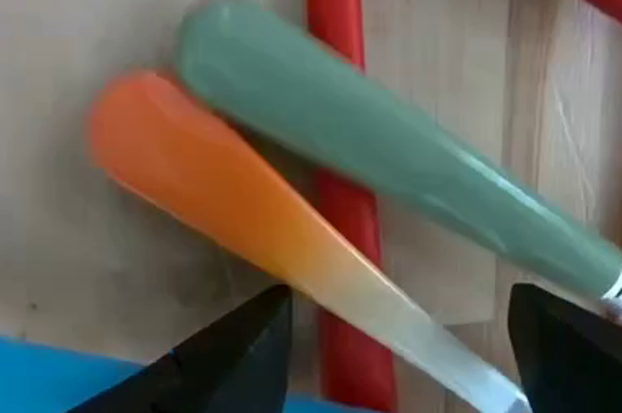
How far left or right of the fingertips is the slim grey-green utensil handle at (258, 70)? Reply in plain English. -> The left-right offset of the slim grey-green utensil handle at (258, 70) with respect to the end effector is 1.1 in left.
